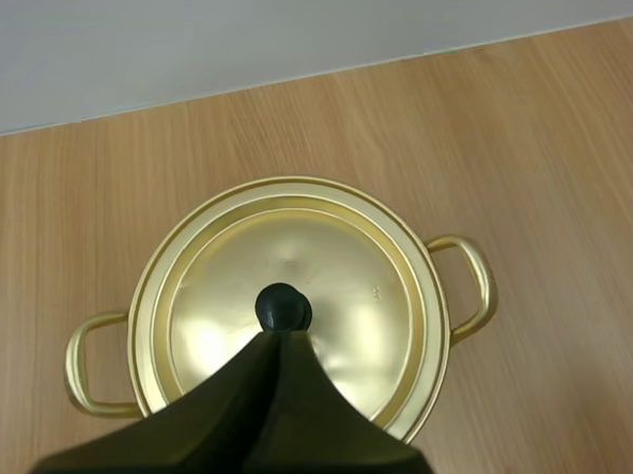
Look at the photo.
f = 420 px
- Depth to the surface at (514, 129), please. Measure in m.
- 0.332m
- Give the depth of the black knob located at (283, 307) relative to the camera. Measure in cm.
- 19.7cm
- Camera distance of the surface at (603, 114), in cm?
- 33.3cm
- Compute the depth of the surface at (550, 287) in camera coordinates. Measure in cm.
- 28.6cm
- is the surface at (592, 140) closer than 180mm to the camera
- no
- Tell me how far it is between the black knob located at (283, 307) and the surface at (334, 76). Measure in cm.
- 23.8cm
